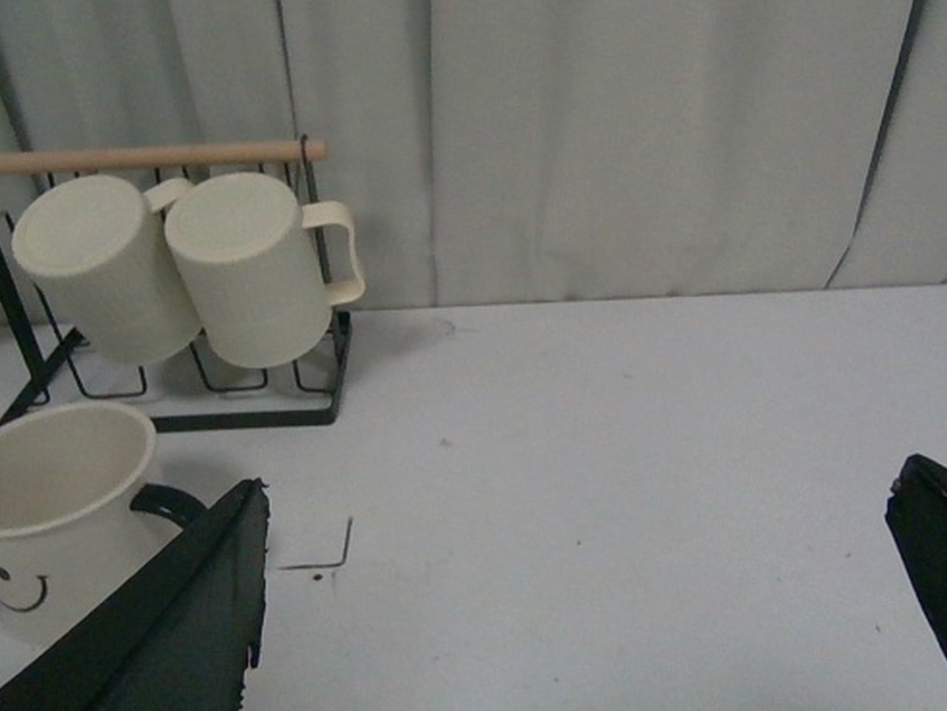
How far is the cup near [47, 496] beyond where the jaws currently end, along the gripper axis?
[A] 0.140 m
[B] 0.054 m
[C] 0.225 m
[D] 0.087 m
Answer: C
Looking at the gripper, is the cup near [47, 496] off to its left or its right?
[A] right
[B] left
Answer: B
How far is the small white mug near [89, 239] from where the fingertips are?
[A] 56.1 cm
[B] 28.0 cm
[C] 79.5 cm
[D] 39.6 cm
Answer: D
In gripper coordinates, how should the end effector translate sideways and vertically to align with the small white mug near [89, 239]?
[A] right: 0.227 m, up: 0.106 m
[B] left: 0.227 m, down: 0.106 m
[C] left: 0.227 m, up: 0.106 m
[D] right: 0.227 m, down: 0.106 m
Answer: B
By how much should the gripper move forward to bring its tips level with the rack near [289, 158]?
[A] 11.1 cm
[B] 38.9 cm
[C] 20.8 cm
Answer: B
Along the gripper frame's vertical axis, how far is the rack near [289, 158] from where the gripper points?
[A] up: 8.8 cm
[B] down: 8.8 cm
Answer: B
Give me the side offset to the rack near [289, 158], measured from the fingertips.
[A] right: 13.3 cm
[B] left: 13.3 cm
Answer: B
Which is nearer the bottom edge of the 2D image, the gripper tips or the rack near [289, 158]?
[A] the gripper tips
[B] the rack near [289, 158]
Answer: A
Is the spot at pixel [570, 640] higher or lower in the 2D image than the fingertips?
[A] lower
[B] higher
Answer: A
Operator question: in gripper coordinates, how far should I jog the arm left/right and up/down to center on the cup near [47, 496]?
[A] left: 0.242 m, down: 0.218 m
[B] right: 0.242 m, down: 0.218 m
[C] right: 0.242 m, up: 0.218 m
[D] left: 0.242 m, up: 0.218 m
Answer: A
